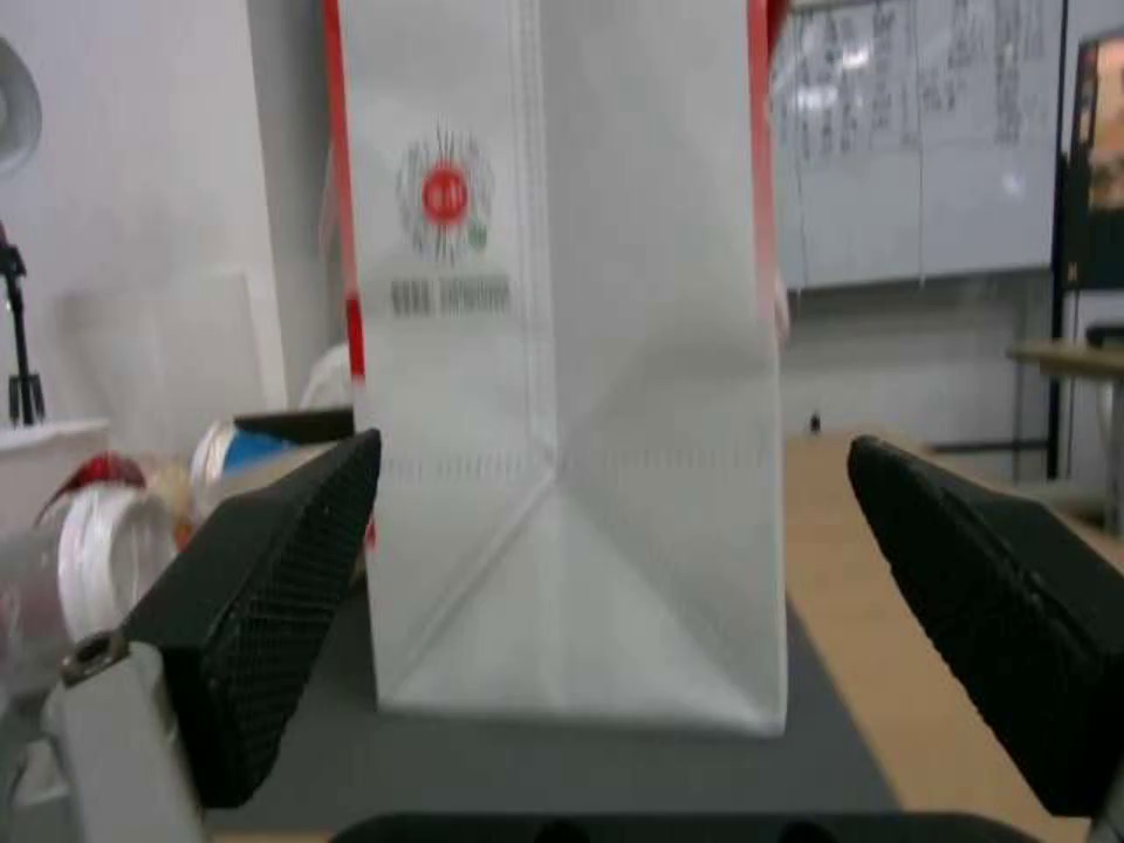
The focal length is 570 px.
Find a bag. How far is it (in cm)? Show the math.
Position in the image: (574, 386)
Opposite edges: (353, 377), (779, 357)
Size in the image = √((779 − 353)² + (377 − 357)²) = 426 px
Real size ≈ 18.4 cm
Depth = focal length × real size ÷ size in the image = 570 × 18.4 ÷ 426 = 24.6 cm
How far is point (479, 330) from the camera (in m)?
0.249
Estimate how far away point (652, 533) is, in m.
0.238
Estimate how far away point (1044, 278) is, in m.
2.401
